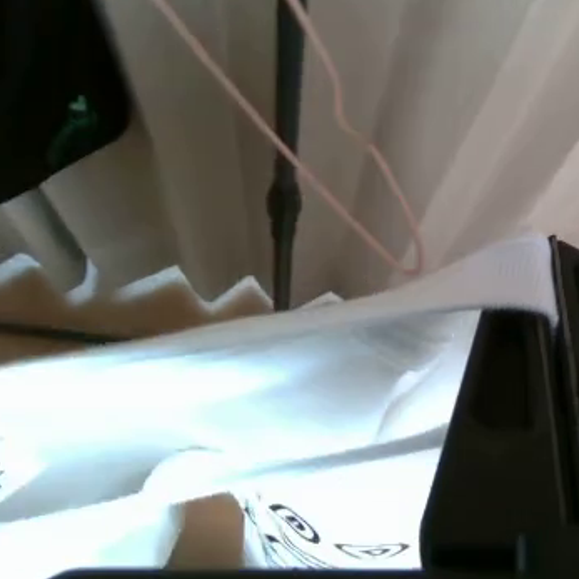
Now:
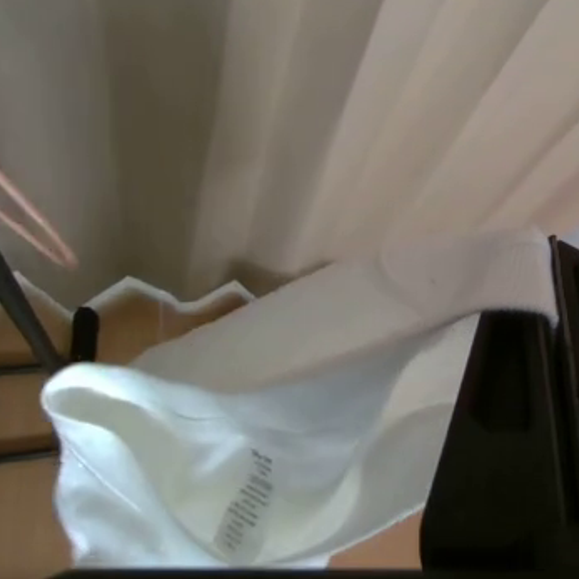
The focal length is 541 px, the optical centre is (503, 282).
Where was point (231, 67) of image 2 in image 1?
[471, 127]
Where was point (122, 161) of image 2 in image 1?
[360, 195]
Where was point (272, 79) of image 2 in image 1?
[501, 139]
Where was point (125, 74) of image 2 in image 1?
[389, 127]
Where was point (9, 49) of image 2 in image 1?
[316, 104]
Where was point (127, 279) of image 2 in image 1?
[328, 295]
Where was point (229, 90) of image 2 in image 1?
[462, 146]
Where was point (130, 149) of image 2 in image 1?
[370, 187]
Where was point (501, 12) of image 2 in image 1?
out of view
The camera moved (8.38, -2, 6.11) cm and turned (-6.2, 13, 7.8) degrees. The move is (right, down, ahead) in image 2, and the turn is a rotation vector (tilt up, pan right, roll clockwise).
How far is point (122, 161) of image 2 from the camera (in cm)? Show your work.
Same point in image 1: (360, 195)
Lens distortion: too large to triangulate
Depth by eye ≈ 79.2 cm
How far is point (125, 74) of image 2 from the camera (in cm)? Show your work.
Same point in image 1: (389, 127)
Lens distortion: too large to triangulate
Depth by eye ≈ 63.6 cm
